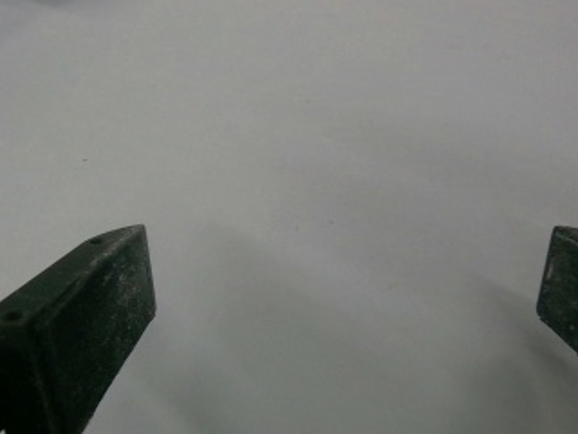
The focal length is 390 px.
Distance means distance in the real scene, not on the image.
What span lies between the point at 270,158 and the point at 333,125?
0.084 ft

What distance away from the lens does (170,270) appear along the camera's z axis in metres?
0.120

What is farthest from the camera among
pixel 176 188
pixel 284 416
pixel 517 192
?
pixel 176 188

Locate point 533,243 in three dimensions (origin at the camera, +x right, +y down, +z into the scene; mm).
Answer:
(69, 7, 106)

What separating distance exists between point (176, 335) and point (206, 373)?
0.046ft

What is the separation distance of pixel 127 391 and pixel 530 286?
0.358ft

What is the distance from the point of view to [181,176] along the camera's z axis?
0.138 meters

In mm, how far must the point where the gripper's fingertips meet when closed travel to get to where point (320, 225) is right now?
11

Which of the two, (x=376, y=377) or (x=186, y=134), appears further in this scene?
(x=186, y=134)

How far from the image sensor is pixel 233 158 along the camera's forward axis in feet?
0.455

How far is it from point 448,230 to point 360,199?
0.028 m

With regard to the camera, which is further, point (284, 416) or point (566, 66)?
point (566, 66)

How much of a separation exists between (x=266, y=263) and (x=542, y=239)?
0.260ft

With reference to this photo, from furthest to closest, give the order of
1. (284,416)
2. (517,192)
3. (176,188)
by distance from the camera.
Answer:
(176,188) → (517,192) → (284,416)

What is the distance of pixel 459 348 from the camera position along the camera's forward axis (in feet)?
0.314

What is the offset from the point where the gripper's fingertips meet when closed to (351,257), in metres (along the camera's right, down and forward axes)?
(0.002, 0.005, 0.001)

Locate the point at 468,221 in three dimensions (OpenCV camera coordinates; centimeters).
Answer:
(5.3, 0.1, 11.3)

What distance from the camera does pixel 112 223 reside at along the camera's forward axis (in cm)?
13.3

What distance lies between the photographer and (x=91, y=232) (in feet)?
0.435

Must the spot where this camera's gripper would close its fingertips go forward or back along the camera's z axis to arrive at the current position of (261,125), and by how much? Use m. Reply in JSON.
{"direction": "forward", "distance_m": 0.033}

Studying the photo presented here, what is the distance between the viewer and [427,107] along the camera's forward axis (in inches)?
5.39

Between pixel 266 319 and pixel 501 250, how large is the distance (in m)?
0.068

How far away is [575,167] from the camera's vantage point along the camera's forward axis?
0.116 metres

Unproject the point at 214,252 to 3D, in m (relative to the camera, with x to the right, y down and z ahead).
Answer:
(-0.022, 0.011, 0.121)

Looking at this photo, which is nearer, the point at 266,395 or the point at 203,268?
the point at 266,395

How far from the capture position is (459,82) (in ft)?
0.462

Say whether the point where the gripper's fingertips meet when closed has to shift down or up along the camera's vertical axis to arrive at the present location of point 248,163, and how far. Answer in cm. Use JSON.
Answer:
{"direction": "up", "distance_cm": 2.5}
